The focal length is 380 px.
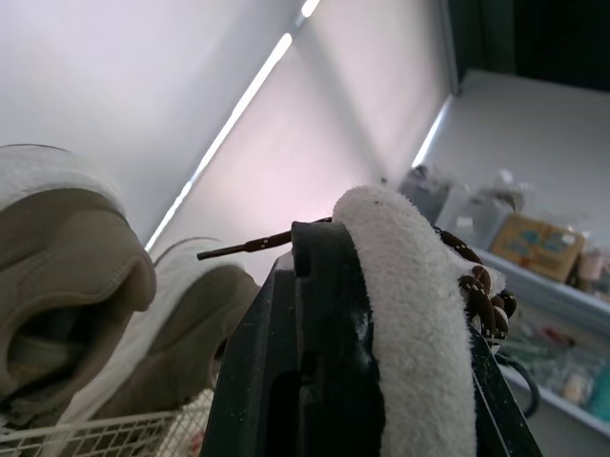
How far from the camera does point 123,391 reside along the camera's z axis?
282 mm

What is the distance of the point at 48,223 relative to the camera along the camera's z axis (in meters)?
0.170

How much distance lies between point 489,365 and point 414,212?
3.2cm

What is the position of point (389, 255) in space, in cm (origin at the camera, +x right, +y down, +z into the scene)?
(1.4, 0.5, 6.4)

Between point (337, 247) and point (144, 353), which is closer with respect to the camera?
point (337, 247)

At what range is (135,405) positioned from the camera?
0.277m

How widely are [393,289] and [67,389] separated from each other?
199 millimetres

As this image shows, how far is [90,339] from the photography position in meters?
0.199

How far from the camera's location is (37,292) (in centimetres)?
15.7

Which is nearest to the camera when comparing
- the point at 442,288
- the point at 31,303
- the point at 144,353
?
the point at 442,288

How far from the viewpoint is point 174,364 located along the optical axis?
27.8 centimetres

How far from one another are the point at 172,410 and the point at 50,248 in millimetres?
177

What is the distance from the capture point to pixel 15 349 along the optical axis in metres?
0.170

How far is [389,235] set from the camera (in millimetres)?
67

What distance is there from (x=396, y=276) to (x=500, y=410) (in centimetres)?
3.2

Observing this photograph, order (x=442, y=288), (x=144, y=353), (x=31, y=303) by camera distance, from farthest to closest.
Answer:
(x=144, y=353), (x=31, y=303), (x=442, y=288)

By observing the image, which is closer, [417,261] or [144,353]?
[417,261]

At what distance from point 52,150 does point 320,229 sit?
19.0cm

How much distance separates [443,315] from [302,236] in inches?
1.13

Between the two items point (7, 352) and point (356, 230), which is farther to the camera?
point (7, 352)

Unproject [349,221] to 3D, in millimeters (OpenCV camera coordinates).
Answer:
(8, -1, 75)

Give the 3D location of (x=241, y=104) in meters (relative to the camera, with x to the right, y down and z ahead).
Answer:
(-0.213, -0.403, 1.218)

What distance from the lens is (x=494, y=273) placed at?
0.319ft
